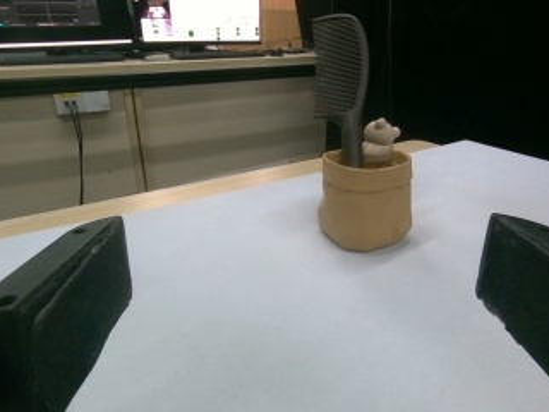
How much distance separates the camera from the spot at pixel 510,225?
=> 82mm.
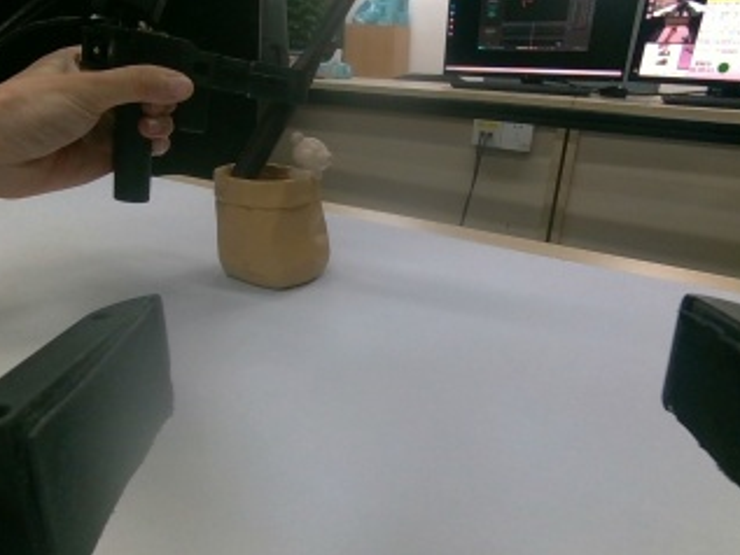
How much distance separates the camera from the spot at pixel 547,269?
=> 413mm.
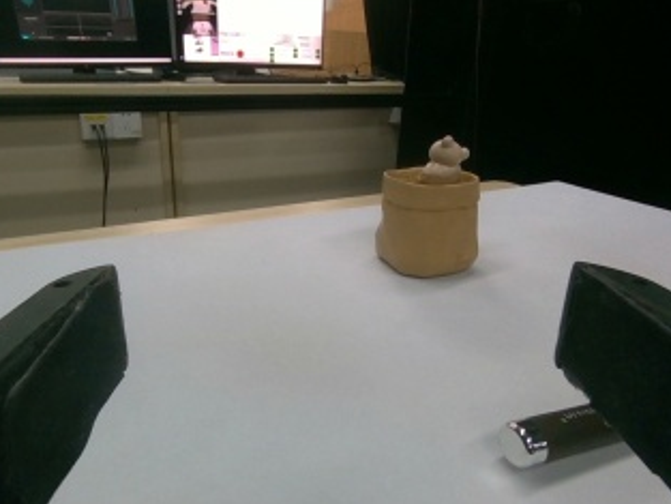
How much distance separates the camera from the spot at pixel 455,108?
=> 1449mm.
